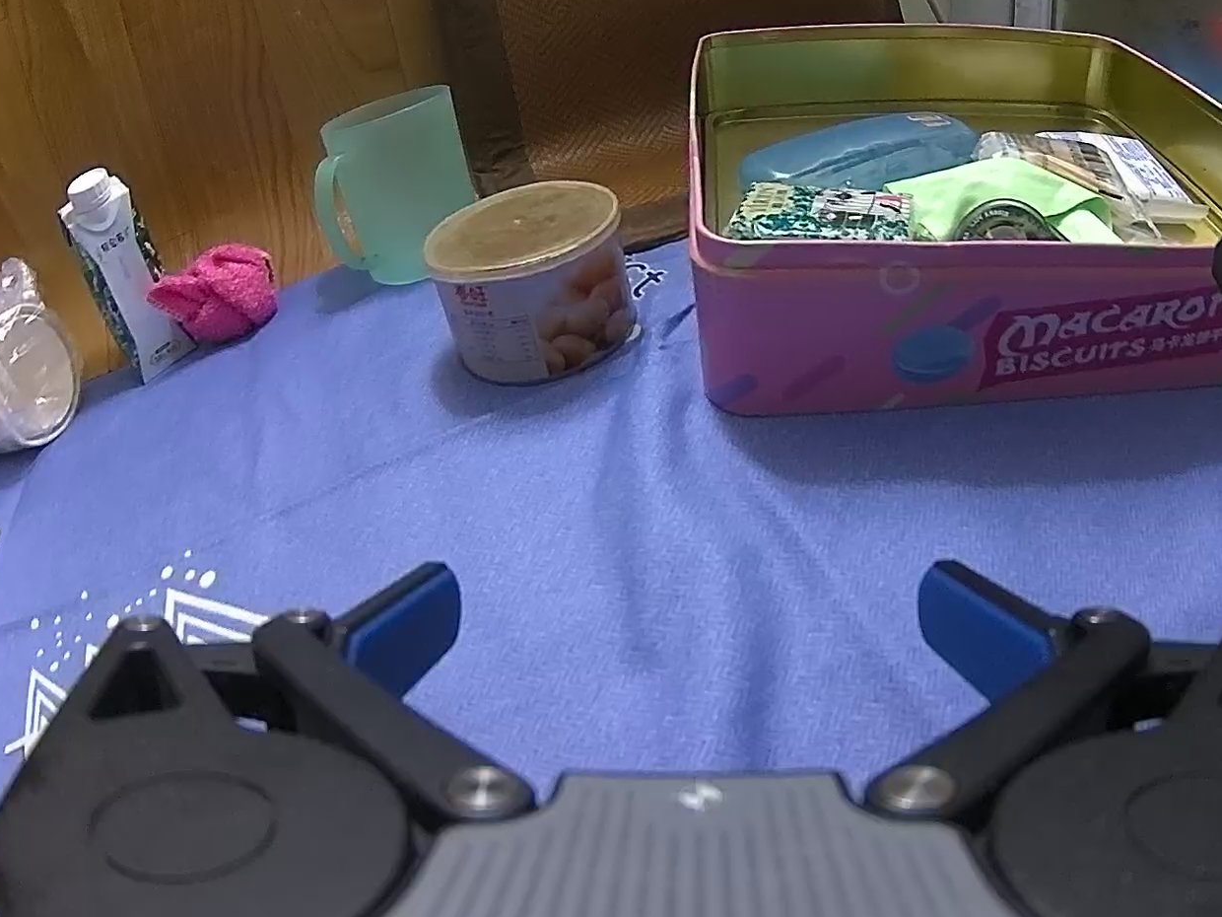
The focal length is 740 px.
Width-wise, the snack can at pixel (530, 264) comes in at 0.077 meters.
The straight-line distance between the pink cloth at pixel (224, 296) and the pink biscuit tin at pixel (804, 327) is 0.338 meters.
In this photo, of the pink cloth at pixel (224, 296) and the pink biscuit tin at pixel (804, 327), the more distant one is the pink cloth.
